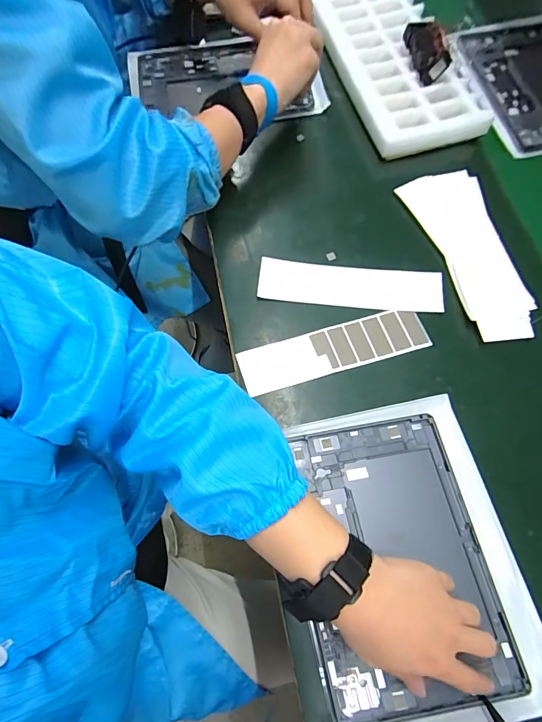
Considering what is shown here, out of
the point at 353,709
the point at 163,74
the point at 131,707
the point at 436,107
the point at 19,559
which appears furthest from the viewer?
the point at 163,74

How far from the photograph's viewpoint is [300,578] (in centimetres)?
22.8

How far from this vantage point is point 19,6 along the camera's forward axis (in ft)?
1.120

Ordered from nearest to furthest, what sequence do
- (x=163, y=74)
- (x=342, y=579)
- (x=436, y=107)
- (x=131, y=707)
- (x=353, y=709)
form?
1. (x=342, y=579)
2. (x=353, y=709)
3. (x=131, y=707)
4. (x=436, y=107)
5. (x=163, y=74)

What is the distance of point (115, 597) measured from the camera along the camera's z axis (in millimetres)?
237

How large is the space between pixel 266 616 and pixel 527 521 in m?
0.344

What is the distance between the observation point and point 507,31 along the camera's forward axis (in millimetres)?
728

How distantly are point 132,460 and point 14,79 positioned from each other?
1.128ft

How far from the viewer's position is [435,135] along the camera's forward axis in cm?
58.4

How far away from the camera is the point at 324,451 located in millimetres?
374

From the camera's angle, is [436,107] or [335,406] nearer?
[335,406]

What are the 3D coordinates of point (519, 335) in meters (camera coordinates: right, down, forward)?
(0.272, -0.015, 0.451)

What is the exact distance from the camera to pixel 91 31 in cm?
37.4

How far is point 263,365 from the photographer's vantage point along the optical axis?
425 mm

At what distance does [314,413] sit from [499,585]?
23.1 centimetres

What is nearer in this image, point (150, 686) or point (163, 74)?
point (150, 686)

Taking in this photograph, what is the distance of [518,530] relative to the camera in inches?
13.90

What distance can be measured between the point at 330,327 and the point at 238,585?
1.312ft

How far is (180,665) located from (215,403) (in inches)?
14.80

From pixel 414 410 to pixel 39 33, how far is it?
0.476m

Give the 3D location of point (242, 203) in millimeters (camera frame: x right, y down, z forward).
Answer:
(-45, -195, 543)

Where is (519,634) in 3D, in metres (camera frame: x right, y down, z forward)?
(0.219, 0.248, 0.304)

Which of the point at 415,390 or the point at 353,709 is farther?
the point at 415,390
